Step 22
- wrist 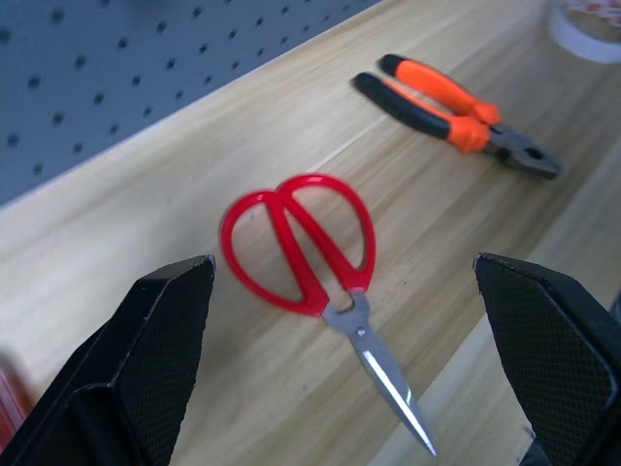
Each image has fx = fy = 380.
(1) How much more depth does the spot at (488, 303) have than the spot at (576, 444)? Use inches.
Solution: 1.4
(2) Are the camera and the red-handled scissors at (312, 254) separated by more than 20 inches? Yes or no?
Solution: no
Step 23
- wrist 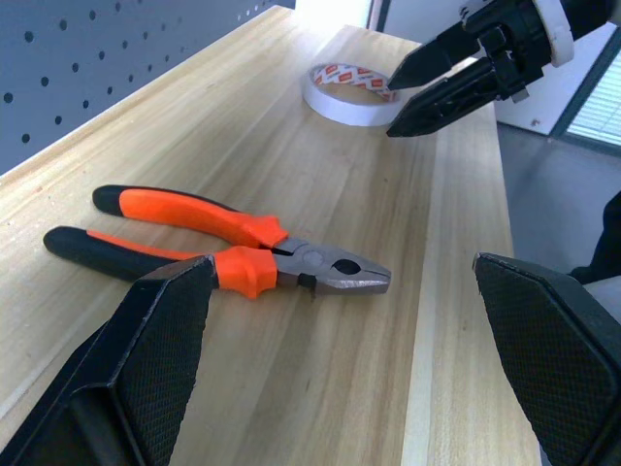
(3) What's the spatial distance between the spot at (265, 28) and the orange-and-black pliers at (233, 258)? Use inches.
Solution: 15.1
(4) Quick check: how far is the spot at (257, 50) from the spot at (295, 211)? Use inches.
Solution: 9.9
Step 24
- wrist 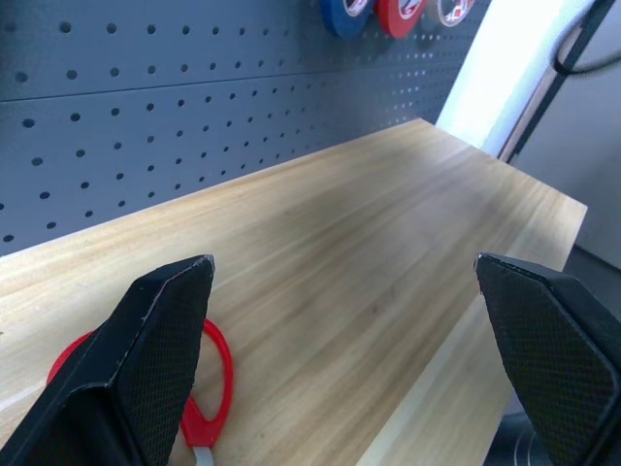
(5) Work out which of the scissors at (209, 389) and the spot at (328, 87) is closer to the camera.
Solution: scissors at (209, 389)
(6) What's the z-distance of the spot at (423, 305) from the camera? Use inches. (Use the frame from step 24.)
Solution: 13.0
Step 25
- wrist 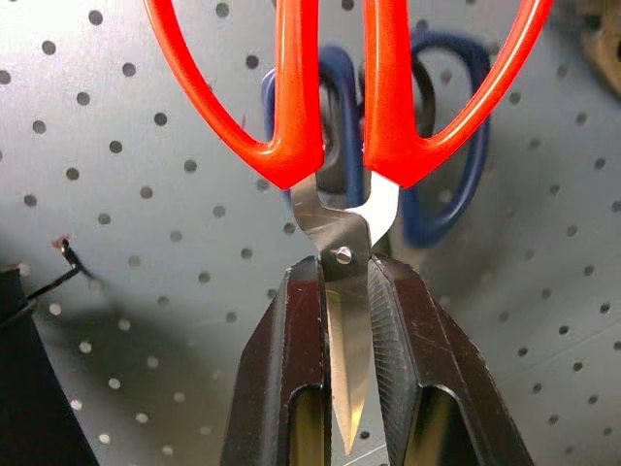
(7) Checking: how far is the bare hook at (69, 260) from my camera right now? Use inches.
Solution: 7.7
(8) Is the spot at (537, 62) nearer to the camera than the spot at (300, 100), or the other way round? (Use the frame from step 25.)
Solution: spot at (300, 100)
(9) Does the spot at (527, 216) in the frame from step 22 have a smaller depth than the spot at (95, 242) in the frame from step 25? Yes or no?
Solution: no
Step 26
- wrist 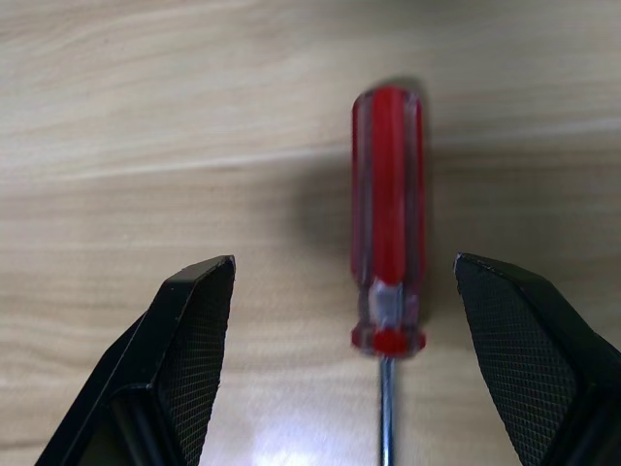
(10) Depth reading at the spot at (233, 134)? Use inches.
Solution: 6.7
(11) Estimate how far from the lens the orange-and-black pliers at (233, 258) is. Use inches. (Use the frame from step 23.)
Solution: 6.6
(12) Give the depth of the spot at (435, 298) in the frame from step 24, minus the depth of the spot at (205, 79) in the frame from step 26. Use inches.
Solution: 6.4
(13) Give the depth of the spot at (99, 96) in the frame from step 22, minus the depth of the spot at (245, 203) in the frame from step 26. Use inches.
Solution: 2.6
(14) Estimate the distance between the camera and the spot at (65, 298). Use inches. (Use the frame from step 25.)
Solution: 7.9
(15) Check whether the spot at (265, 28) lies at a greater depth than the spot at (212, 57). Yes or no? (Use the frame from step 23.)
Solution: yes
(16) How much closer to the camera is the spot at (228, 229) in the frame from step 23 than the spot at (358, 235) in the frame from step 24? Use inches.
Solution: 7.5
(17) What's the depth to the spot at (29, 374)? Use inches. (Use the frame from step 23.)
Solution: 5.6
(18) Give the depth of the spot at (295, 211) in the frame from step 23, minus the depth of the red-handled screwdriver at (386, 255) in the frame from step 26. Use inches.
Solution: 4.2
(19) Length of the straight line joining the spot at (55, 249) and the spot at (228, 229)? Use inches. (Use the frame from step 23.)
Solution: 3.1
